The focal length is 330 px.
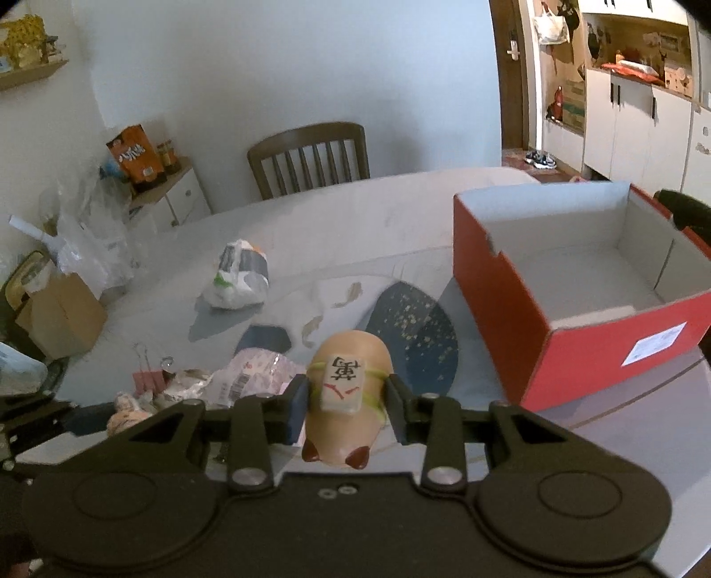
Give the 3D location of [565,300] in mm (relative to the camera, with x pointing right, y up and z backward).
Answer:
(252, 4, -324)

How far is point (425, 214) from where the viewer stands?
20.45 inches

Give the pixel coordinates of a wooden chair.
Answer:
[311, 156]

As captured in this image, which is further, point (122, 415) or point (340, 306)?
point (340, 306)

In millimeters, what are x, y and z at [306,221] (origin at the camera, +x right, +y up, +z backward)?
(-73, 145, -574)

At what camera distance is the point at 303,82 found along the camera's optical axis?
102.5cm

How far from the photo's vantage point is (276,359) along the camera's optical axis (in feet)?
0.95

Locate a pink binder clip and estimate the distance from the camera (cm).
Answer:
(149,380), 32.9 cm

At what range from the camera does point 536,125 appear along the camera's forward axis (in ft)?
7.78

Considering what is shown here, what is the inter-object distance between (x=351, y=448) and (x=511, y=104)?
10.889 feet

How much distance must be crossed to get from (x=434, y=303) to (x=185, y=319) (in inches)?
13.35

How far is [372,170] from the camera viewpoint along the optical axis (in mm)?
1279

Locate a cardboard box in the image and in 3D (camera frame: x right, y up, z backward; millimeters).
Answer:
(62, 320), at (-454, -28, -382)

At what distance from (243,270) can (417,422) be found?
370 millimetres

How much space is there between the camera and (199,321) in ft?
1.40

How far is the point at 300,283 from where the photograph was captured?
443 millimetres

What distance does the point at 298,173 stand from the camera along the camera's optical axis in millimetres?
1259

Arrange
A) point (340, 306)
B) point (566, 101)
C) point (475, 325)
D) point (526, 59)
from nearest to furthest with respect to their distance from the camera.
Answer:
1. point (475, 325)
2. point (340, 306)
3. point (566, 101)
4. point (526, 59)

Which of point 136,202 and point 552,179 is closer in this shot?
point 136,202

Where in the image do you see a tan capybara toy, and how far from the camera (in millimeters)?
(349, 400), 136 millimeters

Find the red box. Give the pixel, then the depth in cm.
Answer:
(511, 307), 23.2 cm

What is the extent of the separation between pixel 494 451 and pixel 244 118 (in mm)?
1341
